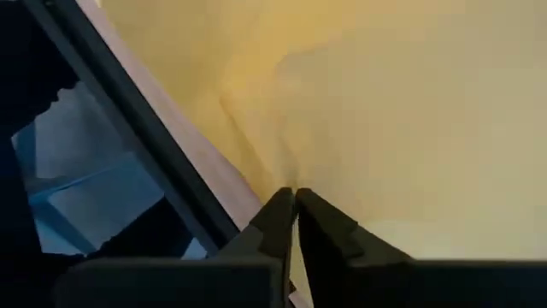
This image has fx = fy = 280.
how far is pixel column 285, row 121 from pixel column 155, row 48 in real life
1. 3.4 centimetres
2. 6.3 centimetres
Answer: 2. 6.3 centimetres
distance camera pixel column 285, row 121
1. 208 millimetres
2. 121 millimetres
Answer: 2. 121 millimetres
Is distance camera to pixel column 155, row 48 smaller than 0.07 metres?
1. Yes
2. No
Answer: 2. No
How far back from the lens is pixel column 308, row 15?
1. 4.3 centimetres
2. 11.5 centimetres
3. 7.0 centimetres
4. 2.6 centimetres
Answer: 2. 11.5 centimetres
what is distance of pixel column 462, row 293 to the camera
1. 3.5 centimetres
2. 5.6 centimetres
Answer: 1. 3.5 centimetres
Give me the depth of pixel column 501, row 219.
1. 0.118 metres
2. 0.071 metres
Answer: 1. 0.118 metres
